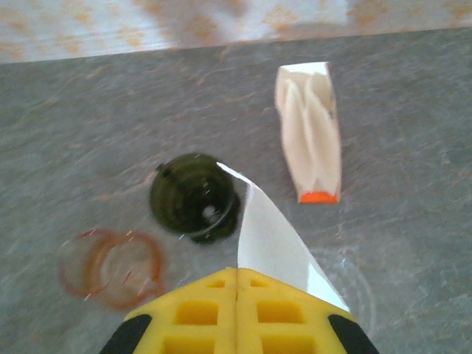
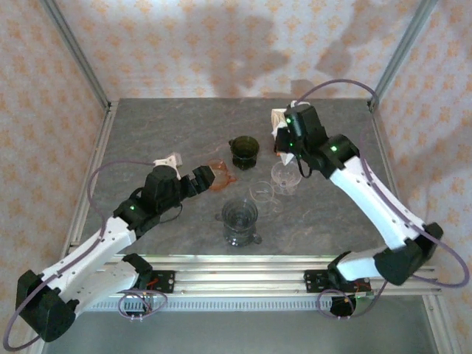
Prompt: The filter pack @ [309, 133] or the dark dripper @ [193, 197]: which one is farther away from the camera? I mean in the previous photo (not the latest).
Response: The dark dripper is more distant.

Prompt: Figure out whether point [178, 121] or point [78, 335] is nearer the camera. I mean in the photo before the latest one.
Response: Point [78, 335] sits closer.

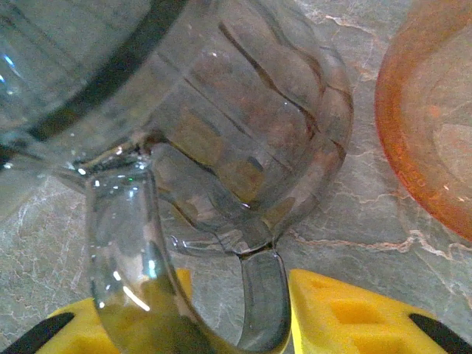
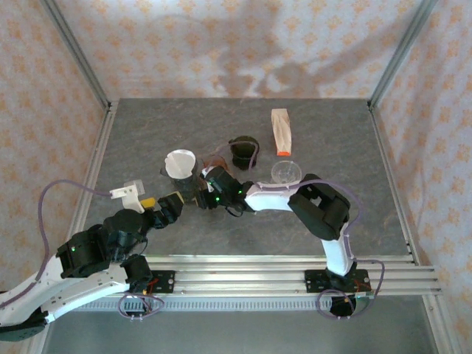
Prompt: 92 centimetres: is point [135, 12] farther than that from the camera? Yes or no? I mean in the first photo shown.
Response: No.

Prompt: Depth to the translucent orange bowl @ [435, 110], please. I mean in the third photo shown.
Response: It's roughly 10.7 centimetres from the lens.

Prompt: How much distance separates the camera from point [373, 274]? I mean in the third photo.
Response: 10.4 centimetres, roughly.

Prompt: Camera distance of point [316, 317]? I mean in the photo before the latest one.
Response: About 6.4 centimetres from the camera.

